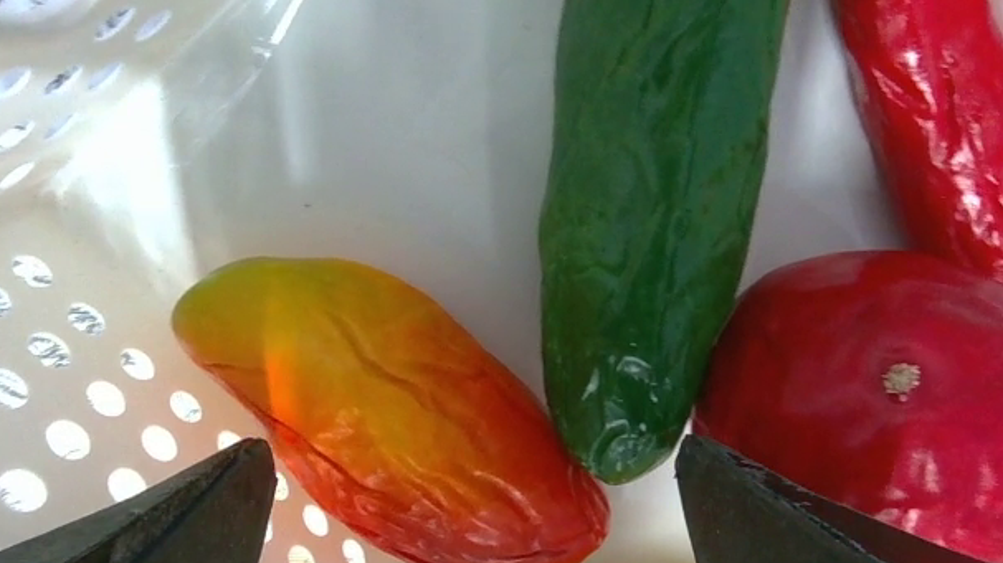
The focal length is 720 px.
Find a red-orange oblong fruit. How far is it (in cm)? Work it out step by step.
Position in the image: (420, 448)
Opposite edges: (314, 501), (471, 335)
Size in the image = √((471 − 314)² + (501 − 335)²) = 228 px
Physical size ≈ 4.9 cm
Depth = focal length × physical size ÷ size in the image = 720 × 4.9 ÷ 228 = 15.5 cm
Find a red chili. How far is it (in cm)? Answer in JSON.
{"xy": [945, 114], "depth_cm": 14.5}
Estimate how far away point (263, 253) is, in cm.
17.6
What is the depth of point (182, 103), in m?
0.160
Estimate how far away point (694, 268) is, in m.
0.136
